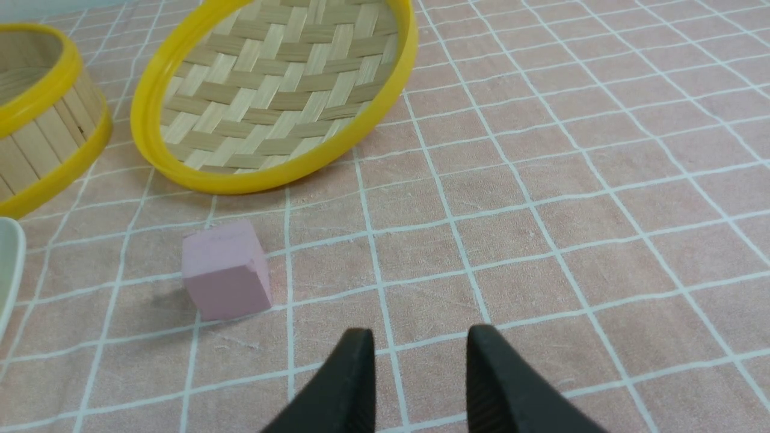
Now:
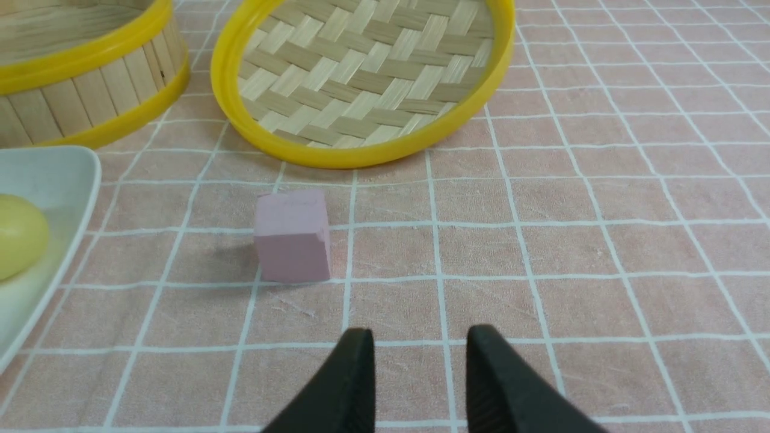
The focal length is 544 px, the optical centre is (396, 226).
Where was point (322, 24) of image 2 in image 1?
[236, 58]
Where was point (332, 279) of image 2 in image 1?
[273, 307]
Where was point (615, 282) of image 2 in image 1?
[549, 260]
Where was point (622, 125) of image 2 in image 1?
[542, 106]
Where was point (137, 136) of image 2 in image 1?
[63, 196]
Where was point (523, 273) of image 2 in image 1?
[461, 267]
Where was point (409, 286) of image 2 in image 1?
[351, 300]
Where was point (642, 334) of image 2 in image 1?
[580, 307]
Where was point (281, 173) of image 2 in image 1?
[213, 209]
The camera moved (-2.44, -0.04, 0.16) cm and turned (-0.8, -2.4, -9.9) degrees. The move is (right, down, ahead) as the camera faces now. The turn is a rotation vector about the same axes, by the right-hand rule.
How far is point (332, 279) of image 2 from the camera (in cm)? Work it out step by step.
In image 1: (273, 307)
Lens distortion: small
Without the rotation = (273, 307) rotated by (0.8, 2.4, 9.9) degrees = (286, 278)
Parallax in x = 286 - 332 = -46 px
Pixels from centre = 286 - 396 = -110 px
Depth = (focal length × move right - pixels from centre × move ahead) / parallax = (544 × (-2.44) - (-110) × 0.16) / (-46) = (-1327.36 - (-17.6)) / (-46) = -1309.76 / (-46) = 28.5 cm
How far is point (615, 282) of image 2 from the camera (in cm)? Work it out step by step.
In image 1: (549, 260)
Lens distortion: small
Without the rotation = (549, 260) rotated by (0.8, 2.4, 9.9) degrees = (566, 281)
Parallax in x = 566 - 615 = -49 px
Pixels from centre = 566 - 396 = 170 px
Depth = (focal length × move right - pixels from centre × move ahead) / parallax = (544 × (-2.44) - 170 × 0.16) / (-49) = (-1327.36 - 27.2) / (-49) = -1354.56 / (-49) = 27.6 cm
